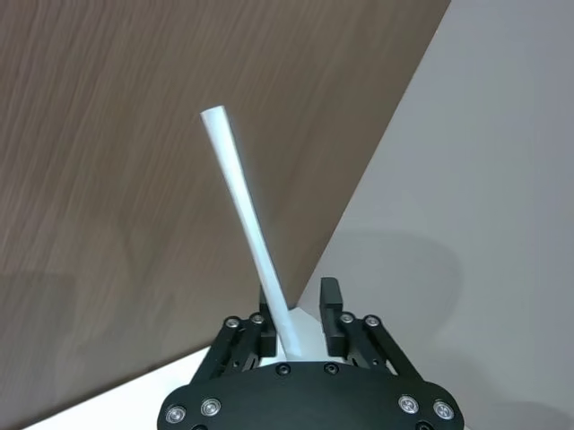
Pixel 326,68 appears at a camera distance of 13.8 in.
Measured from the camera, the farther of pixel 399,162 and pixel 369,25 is pixel 399,162.
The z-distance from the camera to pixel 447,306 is 22.0 in.
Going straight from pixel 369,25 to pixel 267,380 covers 15.2 in.
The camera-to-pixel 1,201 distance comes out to 6.9 in.
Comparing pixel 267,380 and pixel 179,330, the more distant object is pixel 179,330.
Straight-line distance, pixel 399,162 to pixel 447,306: 9.6 in.
